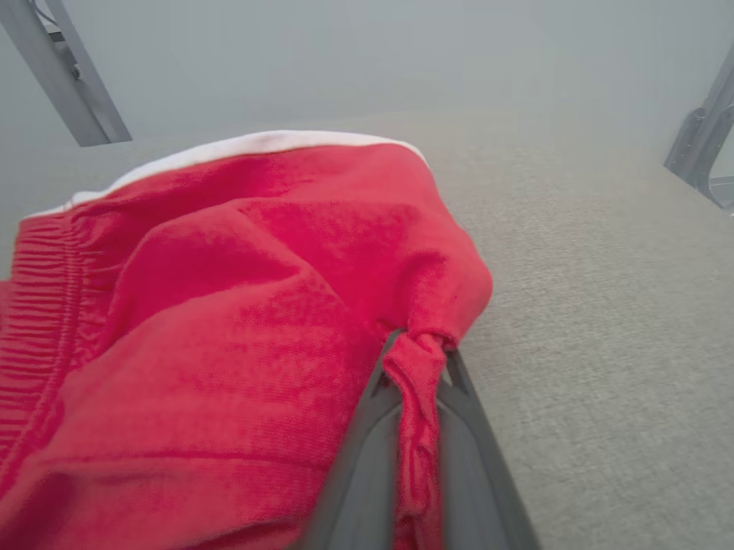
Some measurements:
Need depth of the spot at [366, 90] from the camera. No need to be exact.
58 cm
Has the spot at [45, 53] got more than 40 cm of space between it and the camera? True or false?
true
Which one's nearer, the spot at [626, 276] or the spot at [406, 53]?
the spot at [626, 276]
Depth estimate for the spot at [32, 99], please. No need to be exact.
55 cm
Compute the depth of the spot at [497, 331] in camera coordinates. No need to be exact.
15 cm
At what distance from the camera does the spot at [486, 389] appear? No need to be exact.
13 cm
